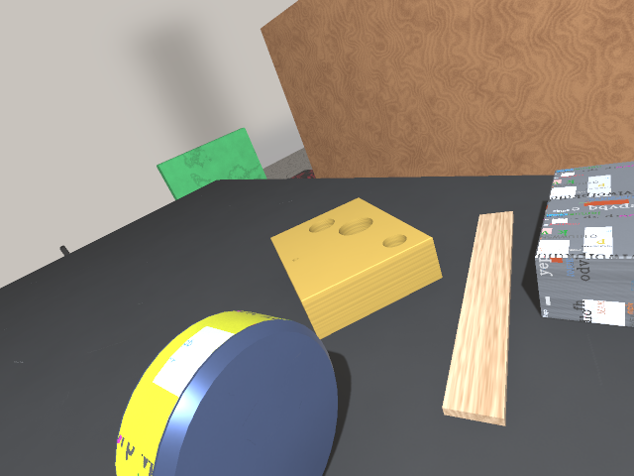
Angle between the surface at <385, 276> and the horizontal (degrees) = 90
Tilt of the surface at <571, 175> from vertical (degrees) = 90
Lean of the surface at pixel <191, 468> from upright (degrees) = 0
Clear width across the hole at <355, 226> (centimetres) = 3.0
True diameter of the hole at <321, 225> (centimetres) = 2.5
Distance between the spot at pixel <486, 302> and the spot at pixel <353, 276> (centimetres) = 7.9
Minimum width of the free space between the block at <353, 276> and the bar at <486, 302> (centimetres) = 1.8
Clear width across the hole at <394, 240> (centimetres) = 1.7
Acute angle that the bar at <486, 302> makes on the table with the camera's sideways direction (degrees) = 63
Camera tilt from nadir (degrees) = 67
